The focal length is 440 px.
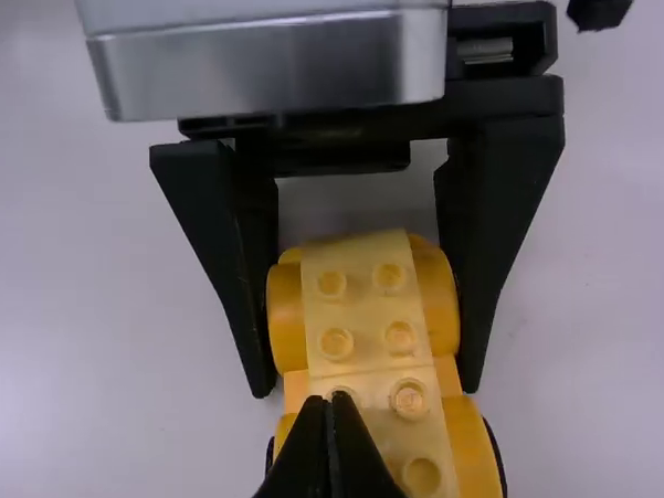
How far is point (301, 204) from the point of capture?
0.176m

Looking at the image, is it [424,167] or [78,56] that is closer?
[424,167]

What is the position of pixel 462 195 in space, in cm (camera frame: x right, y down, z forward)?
(3.5, -1.4, 11.6)

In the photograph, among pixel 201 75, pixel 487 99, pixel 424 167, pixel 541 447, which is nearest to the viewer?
pixel 201 75

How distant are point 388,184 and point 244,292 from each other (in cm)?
8.3

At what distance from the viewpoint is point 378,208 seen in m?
0.172

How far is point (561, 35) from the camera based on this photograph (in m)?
0.206

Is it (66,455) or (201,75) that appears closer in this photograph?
(201,75)

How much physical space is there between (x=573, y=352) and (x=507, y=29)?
0.332 feet

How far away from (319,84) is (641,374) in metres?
0.136

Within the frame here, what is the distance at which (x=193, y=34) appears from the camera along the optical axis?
70mm

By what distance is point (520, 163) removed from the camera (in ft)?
0.326

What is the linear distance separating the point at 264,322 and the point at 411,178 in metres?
0.087

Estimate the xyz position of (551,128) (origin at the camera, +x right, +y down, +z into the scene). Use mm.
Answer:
(48, -26, 96)

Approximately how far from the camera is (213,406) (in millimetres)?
143

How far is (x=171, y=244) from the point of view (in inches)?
6.81

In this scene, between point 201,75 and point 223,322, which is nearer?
point 201,75

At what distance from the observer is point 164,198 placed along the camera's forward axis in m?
0.184

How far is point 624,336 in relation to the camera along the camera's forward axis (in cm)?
14.2

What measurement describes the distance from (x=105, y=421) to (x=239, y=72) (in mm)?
130

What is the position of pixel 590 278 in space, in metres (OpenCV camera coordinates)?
(0.090, 0.010, 0.152)

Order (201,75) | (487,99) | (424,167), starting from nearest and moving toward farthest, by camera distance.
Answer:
(201,75)
(487,99)
(424,167)
